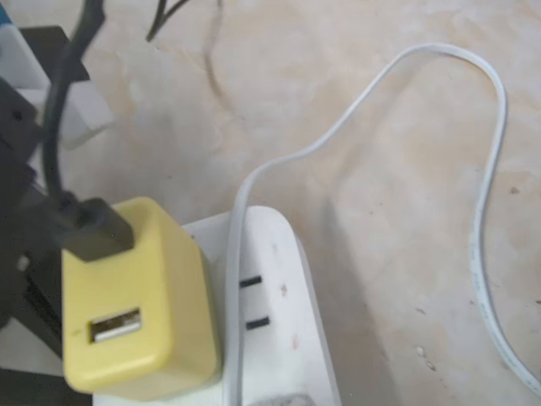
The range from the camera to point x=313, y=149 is 21 cm.
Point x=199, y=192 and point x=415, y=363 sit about 11 cm from each other.
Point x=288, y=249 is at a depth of 15 cm.
